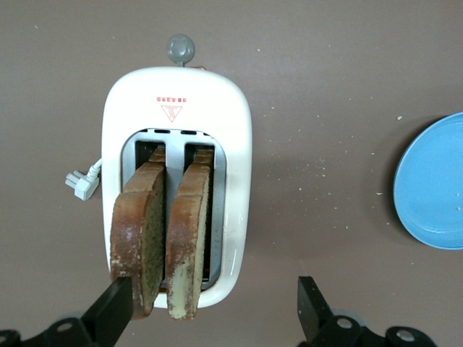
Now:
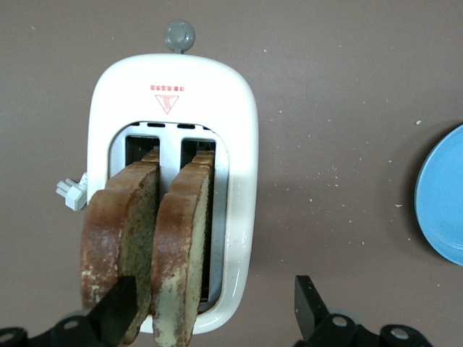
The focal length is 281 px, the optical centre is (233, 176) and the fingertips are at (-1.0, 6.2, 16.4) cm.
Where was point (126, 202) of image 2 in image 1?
[144, 204]
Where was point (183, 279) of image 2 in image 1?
[192, 265]
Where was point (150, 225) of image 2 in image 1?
[159, 218]
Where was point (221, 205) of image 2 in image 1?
[220, 200]
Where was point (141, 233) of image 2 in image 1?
[153, 227]
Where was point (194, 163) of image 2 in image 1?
[195, 163]
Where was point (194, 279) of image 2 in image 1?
[198, 263]
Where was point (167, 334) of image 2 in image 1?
[179, 308]
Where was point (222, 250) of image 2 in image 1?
[221, 238]
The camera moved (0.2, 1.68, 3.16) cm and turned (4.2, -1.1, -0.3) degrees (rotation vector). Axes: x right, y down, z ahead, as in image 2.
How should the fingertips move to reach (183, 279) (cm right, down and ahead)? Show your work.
Same point in image 1: (192, 265)
Lens distortion: small
Without the rotation = (192, 265) rotated by (-4.2, 1.1, 0.3) degrees = (196, 288)
Parallax in x = 196 - 183 = 13 px
Pixels from centre = 196 - 233 = -37 px
Depth = (focal length * move right - pixels from centre * move ahead) / parallax = (281 * 0.2 - (-37) * 3.16) / 13 = (56.2 - (-116.92)) / 13 = 173.12 / 13 = 13.3 cm
Right of the camera = (x - centre x) * depth / focal length = (183 - 233) * 13.3 / 281 = -2.4 cm
Down from the camera = (y - centre y) * depth / focal length = (279 - 176) * 13.3 / 281 = 4.9 cm
From the fingertips = (right, down, depth) - fingertips = (-2.4, 4.9, 13.3) - (-1.0, 6.2, 16.4) = (-1.4, -1.3, -3.1) cm
Would the fingertips close on that exact spot? maybe
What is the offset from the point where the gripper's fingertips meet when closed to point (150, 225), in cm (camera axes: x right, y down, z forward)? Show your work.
Same point in image 1: (159, 218)
Lens distortion: small
Without the rotation = (159, 218) rotated by (-4.2, 1.1, 0.3) degrees = (163, 239)
Parallax in y = 239 - 225 = 14 px
Pixels from centre = 239 - 176 = 63 px
Depth = (focal length * move down - pixels from centre * move ahead) / parallax = (281 * 1.68 - 63 * 3.16) / 14 = (472.08 - 199.08) / 14 = 273 / 14 = 19.5 cm
Right of the camera = (x - centre x) * depth / focal length = (150 - 233) * 19.5 / 281 = -5.8 cm
Down from the camera = (y - centre y) * depth / focal length = (225 - 176) * 19.5 / 281 = 3.4 cm
From the fingertips = (right, down, depth) - fingertips = (-5.8, 3.4, 19.5) - (-1.0, 6.2, 16.4) = (-4.8, -2.8, 3.1) cm
Would the fingertips close on that exact spot? no
